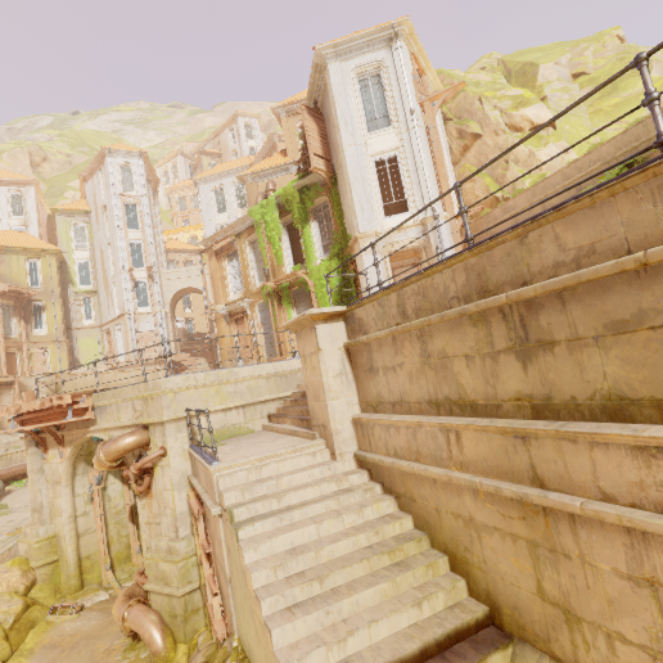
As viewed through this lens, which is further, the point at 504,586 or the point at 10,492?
the point at 10,492

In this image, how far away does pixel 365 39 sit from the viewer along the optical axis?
1725 centimetres

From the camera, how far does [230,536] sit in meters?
6.65

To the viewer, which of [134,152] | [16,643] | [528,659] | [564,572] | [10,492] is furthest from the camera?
[134,152]

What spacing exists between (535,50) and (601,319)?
29.9m

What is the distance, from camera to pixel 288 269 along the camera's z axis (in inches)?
886

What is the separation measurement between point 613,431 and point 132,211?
1711 inches

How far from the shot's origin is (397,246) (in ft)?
55.8

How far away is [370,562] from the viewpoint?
19.2 feet

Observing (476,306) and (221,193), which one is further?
(221,193)

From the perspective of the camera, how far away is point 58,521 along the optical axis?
43.4ft

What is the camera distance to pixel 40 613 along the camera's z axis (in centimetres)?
1184

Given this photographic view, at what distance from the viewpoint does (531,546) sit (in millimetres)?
4664

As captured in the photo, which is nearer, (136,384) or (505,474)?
(505,474)

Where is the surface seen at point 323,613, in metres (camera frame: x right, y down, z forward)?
(-0.12, 3.47, 5.10)

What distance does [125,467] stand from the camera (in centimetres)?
1187

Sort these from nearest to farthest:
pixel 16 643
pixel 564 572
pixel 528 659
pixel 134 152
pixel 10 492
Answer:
1. pixel 564 572
2. pixel 528 659
3. pixel 16 643
4. pixel 10 492
5. pixel 134 152

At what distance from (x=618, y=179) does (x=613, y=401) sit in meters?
1.97

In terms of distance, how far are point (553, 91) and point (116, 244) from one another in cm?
3560

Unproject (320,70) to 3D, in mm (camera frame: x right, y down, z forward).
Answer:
(-535, -11834, 18436)

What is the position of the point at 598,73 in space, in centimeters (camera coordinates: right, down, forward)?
(1425, -1385, 2258)

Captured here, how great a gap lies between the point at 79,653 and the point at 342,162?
61.2 feet

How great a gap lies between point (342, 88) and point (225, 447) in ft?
51.2
